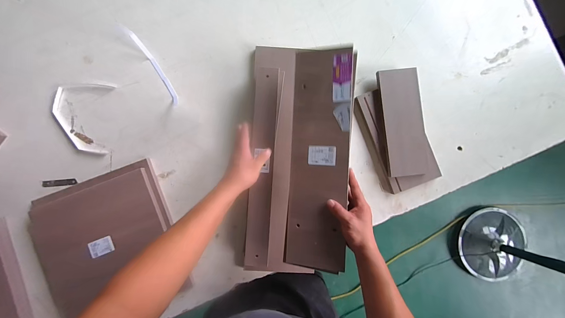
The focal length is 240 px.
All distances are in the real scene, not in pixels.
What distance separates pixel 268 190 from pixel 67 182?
23.87 inches

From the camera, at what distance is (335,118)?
539 millimetres

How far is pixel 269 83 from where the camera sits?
64.6cm

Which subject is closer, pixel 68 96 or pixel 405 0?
pixel 68 96

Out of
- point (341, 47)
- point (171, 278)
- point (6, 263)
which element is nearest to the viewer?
point (171, 278)

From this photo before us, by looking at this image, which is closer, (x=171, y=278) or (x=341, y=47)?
(x=171, y=278)

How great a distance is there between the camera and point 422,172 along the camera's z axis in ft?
2.32

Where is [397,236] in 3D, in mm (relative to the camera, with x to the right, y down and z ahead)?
(827, 556, 1710)

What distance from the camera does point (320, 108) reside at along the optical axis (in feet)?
1.81

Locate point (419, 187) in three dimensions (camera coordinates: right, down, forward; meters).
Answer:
(0.426, 0.090, 0.738)

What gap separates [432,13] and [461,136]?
1.358 ft

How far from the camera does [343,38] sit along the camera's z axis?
0.74 meters

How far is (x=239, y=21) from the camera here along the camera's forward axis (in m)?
0.73

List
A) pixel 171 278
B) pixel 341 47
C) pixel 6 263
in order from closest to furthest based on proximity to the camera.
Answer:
1. pixel 171 278
2. pixel 341 47
3. pixel 6 263

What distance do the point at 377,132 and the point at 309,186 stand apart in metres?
0.30

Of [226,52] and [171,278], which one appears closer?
[171,278]

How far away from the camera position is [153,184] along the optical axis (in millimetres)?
669

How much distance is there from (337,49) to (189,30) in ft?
1.53

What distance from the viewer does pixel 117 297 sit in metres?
0.30

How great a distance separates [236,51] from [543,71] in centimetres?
106.2

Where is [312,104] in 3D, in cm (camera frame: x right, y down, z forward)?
(7.0, -12.7, 56.0)

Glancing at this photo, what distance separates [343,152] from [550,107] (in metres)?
0.87

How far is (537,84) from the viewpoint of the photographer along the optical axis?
0.82 metres
